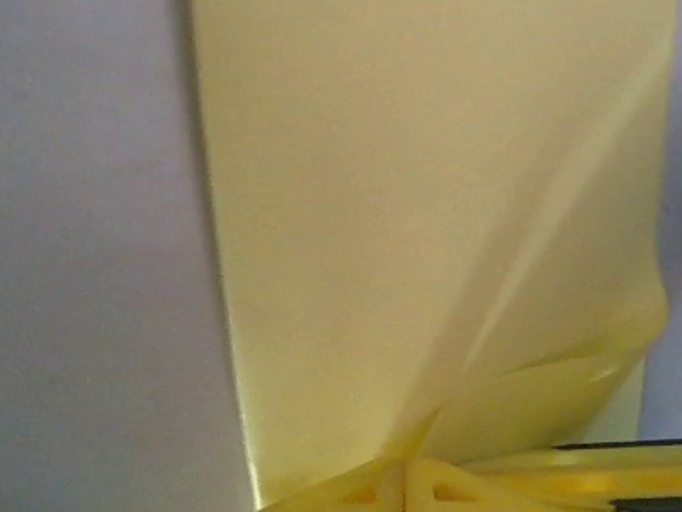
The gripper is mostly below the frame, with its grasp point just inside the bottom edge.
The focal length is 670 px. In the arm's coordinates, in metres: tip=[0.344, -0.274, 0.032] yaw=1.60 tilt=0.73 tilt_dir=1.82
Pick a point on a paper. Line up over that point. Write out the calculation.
Paper: pixel (427, 128)
Where the gripper would land: (355, 459)
Gap right in the image ≈ 0.013 m
Gap up in the image ≈ 0.049 m
Image right, in the arm's axes = (cos(yaw), sin(yaw)) = (cos(1.60), sin(1.60)) = (-0.029, 1.000)
Image up, in the arm's axes = (-sin(yaw), cos(yaw)) = (-1.000, -0.029)
Move = gap right · image right + gap up · image up = 0.013 · (-0.029, 1.000) + 0.049 · (-1.000, -0.029) = (-0.049, 0.012) m
Goal = tip + move = (0.344, -0.274) + (-0.049, 0.012) = (0.295, -0.262) m
Length of the move = √((-0.049)² + 0.012²) = 0.050 m
Lined up to begin with (within 0.02 m)? 0.050 ≥ 0.02, so no
